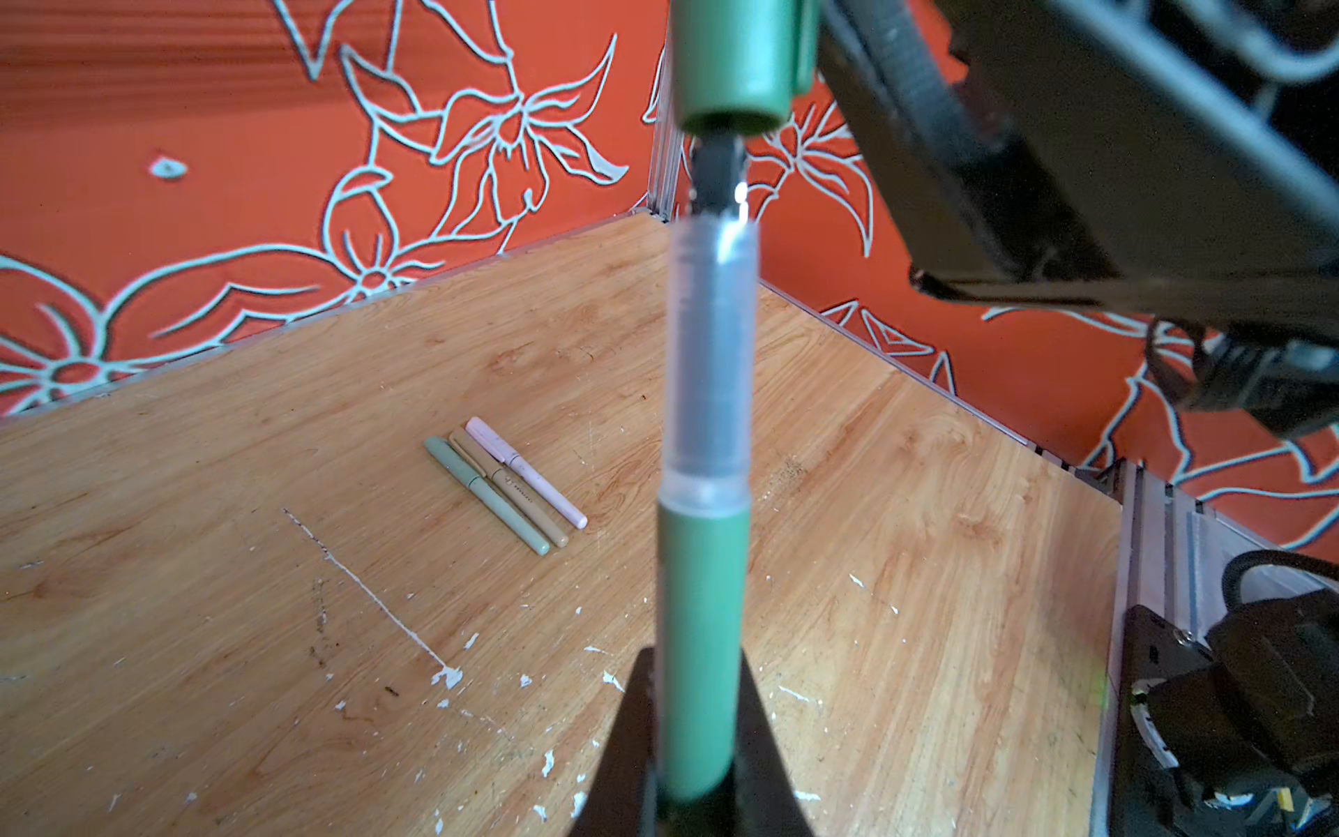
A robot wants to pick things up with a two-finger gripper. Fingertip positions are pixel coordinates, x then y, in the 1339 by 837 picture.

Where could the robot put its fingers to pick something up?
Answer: [[468, 511], [535, 458]]

